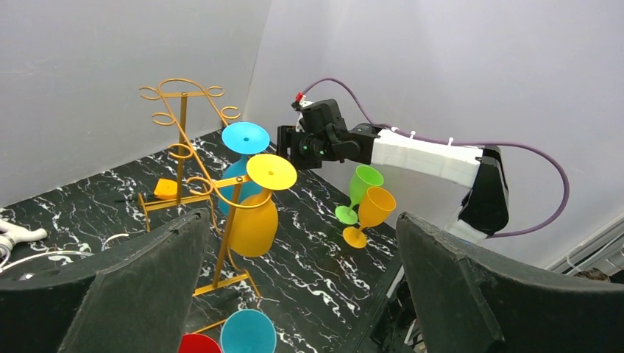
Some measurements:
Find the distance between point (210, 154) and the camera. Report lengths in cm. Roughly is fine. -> about 99 cm
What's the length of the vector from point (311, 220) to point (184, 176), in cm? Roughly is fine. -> about 38 cm
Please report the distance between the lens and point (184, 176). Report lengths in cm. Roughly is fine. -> about 88 cm
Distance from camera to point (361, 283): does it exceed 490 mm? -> yes
